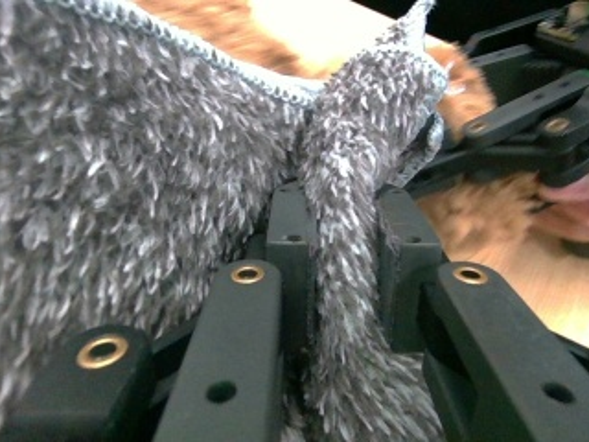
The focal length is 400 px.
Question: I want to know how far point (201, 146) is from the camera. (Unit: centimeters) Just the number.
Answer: 11.3

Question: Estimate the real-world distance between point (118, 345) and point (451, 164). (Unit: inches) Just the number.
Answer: 4.7

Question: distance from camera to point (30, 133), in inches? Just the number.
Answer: 3.4

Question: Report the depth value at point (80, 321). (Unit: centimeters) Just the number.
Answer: 8.5

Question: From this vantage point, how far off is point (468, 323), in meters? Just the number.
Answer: 0.063

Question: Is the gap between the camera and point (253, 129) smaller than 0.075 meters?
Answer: no

